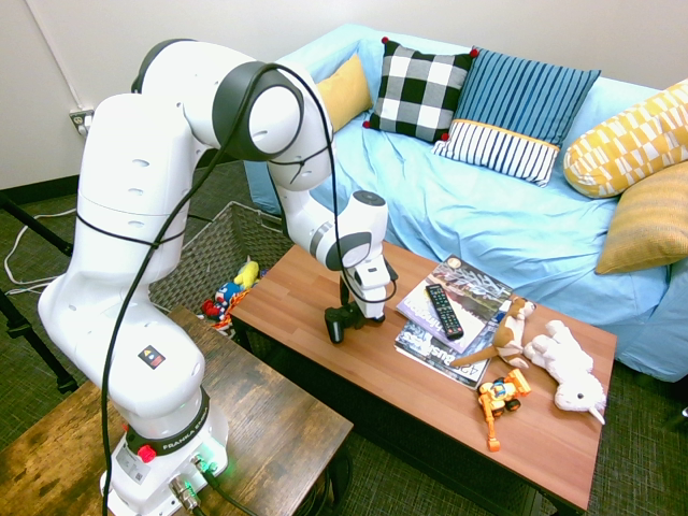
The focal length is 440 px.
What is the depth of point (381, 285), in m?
0.95
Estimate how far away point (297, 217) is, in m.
0.87
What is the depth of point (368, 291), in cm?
93.7
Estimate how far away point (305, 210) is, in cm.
87.9
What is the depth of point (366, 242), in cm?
85.6
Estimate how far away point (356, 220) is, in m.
0.85
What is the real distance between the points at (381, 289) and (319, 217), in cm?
21.0
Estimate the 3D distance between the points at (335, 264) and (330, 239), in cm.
5.1
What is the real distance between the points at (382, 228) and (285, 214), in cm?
19.9
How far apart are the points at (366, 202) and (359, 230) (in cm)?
5.8
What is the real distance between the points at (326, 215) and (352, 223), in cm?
6.0
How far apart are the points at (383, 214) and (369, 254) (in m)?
0.09
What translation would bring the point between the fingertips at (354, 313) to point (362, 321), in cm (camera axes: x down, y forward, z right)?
1.4, -5.2, 2.0
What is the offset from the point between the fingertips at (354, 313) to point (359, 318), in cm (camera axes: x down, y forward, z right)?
0.6, -5.7, 1.2
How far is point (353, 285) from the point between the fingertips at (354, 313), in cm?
11.3
